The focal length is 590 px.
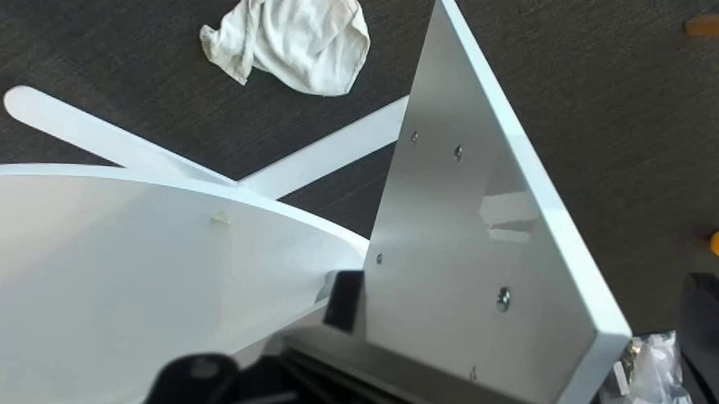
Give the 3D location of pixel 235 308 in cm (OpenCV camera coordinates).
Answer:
(-12.4, 10.8, 61.1)

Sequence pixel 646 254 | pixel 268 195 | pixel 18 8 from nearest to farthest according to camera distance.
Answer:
pixel 18 8, pixel 268 195, pixel 646 254

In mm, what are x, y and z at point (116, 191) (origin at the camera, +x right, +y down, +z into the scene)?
(-209, -9, 534)

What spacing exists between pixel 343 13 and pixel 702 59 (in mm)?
820

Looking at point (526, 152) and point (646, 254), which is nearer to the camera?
point (526, 152)

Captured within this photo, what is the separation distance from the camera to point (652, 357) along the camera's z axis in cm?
165.3

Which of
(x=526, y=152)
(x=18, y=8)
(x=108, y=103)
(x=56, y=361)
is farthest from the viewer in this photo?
(x=108, y=103)

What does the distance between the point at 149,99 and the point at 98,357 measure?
2.617 ft

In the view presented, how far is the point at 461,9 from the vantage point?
121.7cm

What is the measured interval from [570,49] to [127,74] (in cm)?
95.0

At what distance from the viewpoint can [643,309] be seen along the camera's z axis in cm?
169.2

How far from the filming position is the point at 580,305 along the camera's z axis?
0.452 feet

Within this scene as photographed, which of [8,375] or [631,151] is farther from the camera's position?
[631,151]

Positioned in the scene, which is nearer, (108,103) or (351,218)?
(108,103)

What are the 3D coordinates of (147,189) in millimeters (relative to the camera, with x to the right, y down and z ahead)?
(-183, -11, 533)

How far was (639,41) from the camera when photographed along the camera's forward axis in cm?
125.8

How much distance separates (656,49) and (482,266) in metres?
1.279

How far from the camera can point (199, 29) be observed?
48.63 inches

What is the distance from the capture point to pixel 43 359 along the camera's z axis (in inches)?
25.32

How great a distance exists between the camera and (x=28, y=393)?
2.197 feet

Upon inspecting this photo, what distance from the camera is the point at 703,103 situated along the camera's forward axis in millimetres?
1340

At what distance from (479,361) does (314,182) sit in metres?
1.242

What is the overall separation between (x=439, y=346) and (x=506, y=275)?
0.076 metres
